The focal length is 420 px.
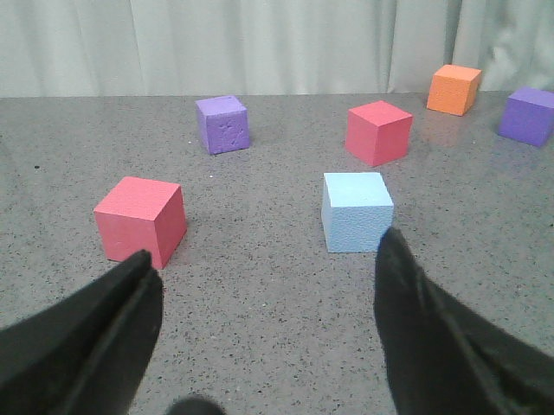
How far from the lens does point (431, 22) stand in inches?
28.03

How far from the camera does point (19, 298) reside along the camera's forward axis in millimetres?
380

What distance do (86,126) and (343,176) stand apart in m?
0.442

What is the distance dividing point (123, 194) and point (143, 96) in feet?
1.368

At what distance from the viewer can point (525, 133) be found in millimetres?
612

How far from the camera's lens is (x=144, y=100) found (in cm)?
75.4

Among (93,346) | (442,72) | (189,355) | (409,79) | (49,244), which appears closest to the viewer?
(93,346)

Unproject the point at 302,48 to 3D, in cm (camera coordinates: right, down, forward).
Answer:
(4.3, -24.2, 73.8)

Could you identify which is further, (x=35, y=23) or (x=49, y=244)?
(x=35, y=23)

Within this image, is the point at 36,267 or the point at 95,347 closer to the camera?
the point at 95,347

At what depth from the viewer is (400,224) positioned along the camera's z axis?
0.465 m

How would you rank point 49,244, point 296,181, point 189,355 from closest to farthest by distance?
1. point 189,355
2. point 49,244
3. point 296,181

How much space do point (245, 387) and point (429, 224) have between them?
26.6cm

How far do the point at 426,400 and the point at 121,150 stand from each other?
0.584m

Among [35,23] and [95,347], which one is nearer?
[95,347]

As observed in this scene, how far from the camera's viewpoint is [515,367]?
0.067 meters

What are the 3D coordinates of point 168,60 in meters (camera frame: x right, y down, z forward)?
(-0.190, -0.222, 0.741)

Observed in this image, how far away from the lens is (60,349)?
0.227 ft

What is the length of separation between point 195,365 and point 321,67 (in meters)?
0.572

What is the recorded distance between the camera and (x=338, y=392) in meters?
0.307

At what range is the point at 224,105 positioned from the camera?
585mm

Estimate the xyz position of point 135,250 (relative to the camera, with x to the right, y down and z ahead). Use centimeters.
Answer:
(-13.4, 5.9, 40.3)

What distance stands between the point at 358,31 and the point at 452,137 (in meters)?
0.241
